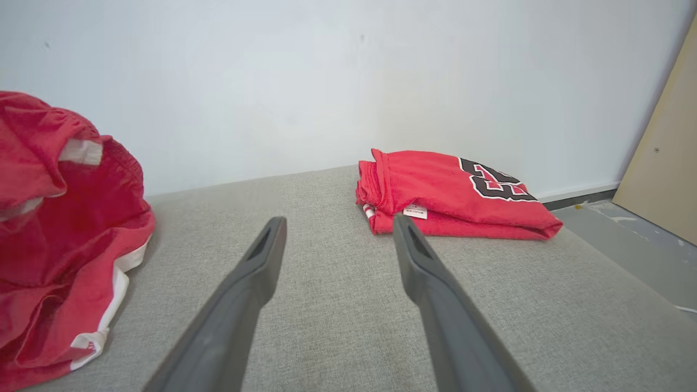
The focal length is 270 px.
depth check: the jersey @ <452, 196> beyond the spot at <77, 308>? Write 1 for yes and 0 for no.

1

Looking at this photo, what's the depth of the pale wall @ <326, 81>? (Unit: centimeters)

55.2

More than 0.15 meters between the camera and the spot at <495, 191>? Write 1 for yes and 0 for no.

1

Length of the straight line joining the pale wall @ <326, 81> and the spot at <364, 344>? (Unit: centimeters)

50.3

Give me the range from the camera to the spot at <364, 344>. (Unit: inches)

7.3

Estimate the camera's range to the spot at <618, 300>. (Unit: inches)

8.2

